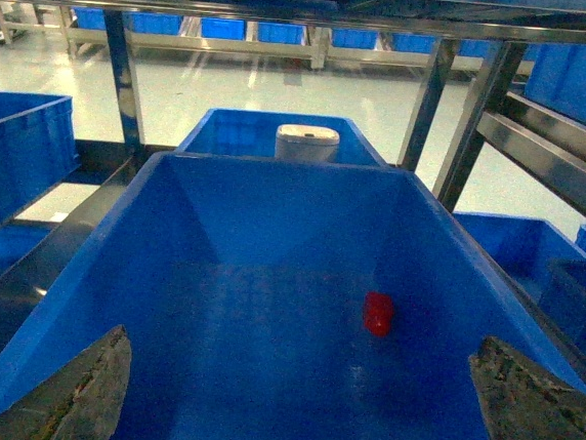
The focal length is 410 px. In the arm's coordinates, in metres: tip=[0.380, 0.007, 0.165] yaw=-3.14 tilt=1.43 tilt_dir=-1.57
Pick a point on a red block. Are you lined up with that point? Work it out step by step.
Red block: pixel (379, 312)
Where the gripper would land if lowered vertically: below the image
Gap right in the image ≈ 0.146 m
Gap up in the image ≈ 0.298 m
Image right, in the arm's axes = (cos(yaw), sin(yaw)) = (cos(-3.14), sin(-3.14)) = (-1.000, -0.002)
Image up, in the arm's axes = (-sin(yaw), cos(yaw)) = (0.002, -1.000)
Move = gap right · image right + gap up · image up = 0.146 · (-1.000, -0.002) + 0.298 · (0.002, -1.000) = (-0.145, -0.298) m
Target = tip + move = (0.380, 0.007) + (-0.145, -0.298) = (0.235, -0.291) m
Length of the move = √((-0.145)² + (-0.298)²) = 0.331 m
Lined up (within 0.02 m)? 0.331 ≥ 0.02, so no
